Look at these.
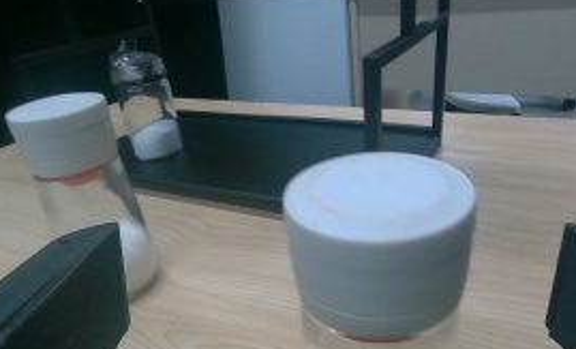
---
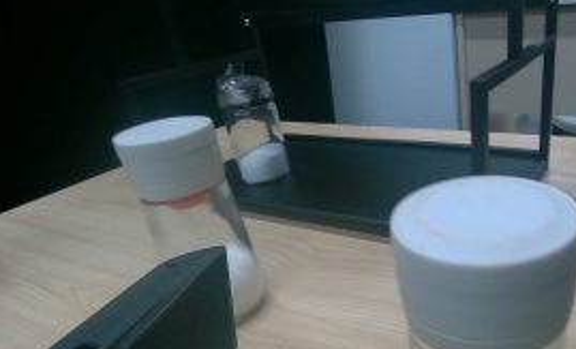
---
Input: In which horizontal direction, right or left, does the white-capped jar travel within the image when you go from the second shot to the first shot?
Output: left
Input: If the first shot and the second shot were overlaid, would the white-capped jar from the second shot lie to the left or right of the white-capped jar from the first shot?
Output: right
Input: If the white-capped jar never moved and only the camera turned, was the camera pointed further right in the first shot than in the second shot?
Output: yes
